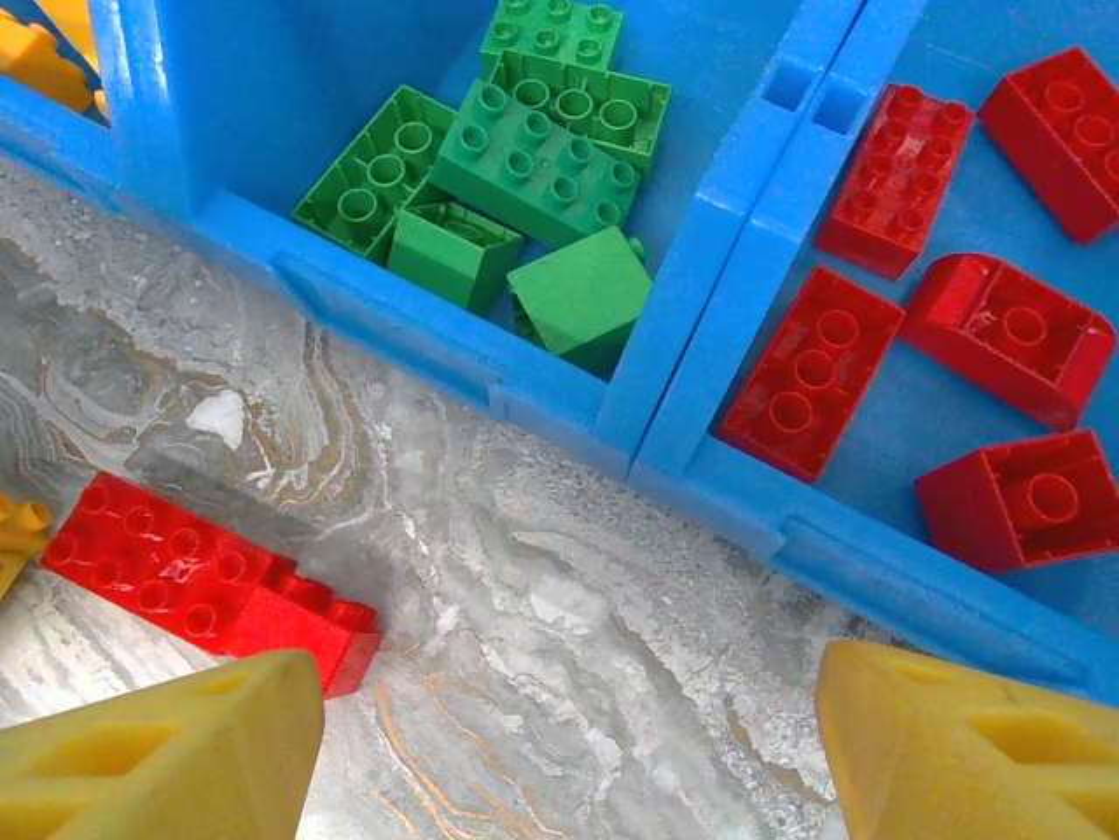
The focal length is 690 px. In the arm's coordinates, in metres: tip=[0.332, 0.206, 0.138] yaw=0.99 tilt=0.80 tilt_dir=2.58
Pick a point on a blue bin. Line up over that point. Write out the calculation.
Blue bin: pixel (701, 366)
Spot straight below the gripper: (575, 679)
Offset right in the picture ≈ 0.030 m
Offset up in the picture ≈ 0.062 m
Picture right, in the arm's axes = (cos(yaw), sin(yaw)) = (cos(0.99), sin(0.99)) = (0.549, 0.836)
Picture up, in the arm's axes = (-sin(yaw), cos(yaw)) = (-0.836, 0.549)
Move = offset right * picture right + offset up * picture up = 0.030 * (0.549, 0.836) + 0.062 * (-0.836, 0.549) = (-0.035, 0.059) m
Target = tip + move = (0.332, 0.206) + (-0.035, 0.059) = (0.297, 0.265) m
Length of the move = sqrt((-0.035)^2 + 0.059^2) = 0.069 m
Lined up already (within 0.02 m)? 0.069 >= 0.02, so no
